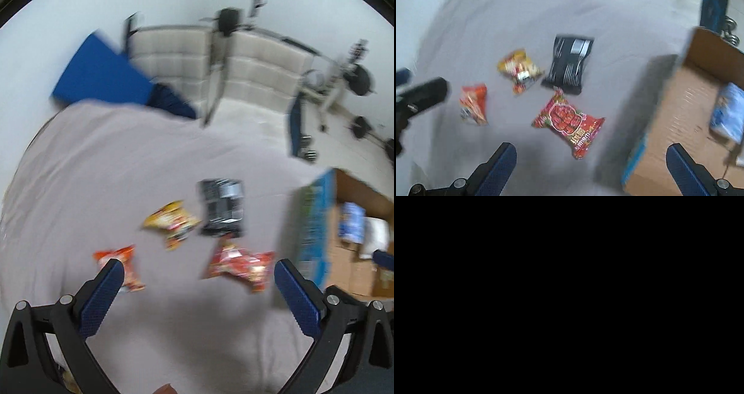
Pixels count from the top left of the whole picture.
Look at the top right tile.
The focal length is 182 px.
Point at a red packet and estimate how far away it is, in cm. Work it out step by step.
Pixel: (569, 121)
Edges: (543, 108), (593, 140)
Size in pixels = sqrt((593 - 543)^2 + (140 - 108)^2) = 59 px
Physical size ≈ 10.8 cm
Depth = focal length * physical size / size in pixels = 182 * 10.8 / 59 = 33.3 cm
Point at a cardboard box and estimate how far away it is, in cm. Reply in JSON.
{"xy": [686, 99], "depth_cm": 31.6}
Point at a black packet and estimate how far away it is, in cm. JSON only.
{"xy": [569, 64], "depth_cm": 35.1}
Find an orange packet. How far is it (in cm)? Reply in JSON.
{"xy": [474, 103], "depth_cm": 34.7}
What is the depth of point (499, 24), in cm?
42.5
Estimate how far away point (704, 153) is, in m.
0.29
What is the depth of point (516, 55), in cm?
35.6
